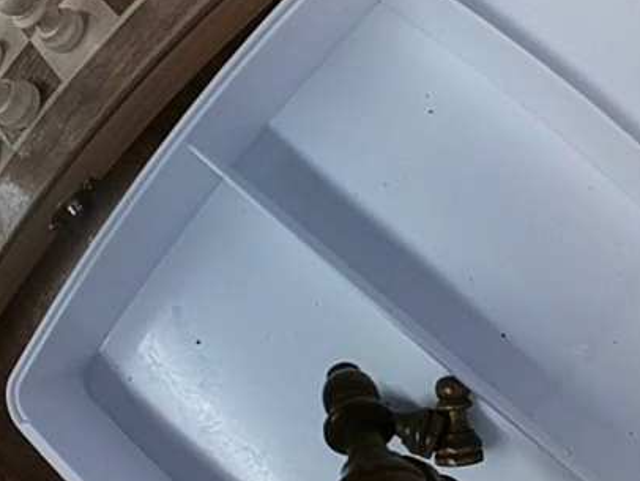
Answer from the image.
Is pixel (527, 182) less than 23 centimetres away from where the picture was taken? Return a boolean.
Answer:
True
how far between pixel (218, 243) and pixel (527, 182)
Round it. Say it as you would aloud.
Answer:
Ten centimetres
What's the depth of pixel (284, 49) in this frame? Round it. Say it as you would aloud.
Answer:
Fifteen centimetres
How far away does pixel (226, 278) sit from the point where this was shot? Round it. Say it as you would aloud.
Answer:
Eighteen centimetres
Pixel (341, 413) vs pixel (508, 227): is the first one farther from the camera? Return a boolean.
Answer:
False
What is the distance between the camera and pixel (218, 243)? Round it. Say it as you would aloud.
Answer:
Eighteen centimetres
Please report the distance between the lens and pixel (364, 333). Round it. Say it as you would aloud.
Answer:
Seventeen centimetres
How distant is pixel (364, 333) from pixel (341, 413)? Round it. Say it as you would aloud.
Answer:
Six centimetres
